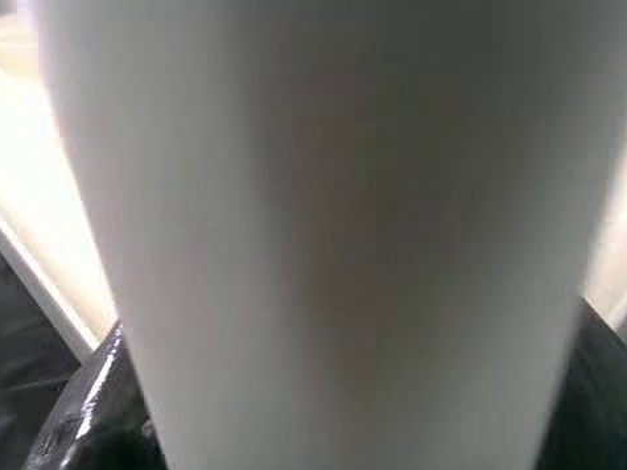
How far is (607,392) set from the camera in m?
0.07

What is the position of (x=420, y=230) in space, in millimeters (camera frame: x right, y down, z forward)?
(10, 0, 50)

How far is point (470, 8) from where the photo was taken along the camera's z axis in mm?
43

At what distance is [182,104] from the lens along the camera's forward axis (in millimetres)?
48

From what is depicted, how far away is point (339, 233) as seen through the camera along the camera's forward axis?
0.164 ft

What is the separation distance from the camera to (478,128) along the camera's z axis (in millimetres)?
47

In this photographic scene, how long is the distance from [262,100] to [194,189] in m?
0.01

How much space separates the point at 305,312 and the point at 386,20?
2.9 cm

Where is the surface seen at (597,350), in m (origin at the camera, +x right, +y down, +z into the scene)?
(0.035, 0.014, 0.067)

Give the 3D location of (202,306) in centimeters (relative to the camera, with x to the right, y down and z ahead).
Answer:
(-1.2, 0.8, 5.8)

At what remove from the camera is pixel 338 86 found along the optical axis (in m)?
0.04

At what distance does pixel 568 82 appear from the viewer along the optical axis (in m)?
0.05

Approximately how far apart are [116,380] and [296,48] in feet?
0.15

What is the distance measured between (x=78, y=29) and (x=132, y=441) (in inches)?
1.81

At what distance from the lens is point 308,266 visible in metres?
0.05

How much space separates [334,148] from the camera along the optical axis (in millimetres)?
47
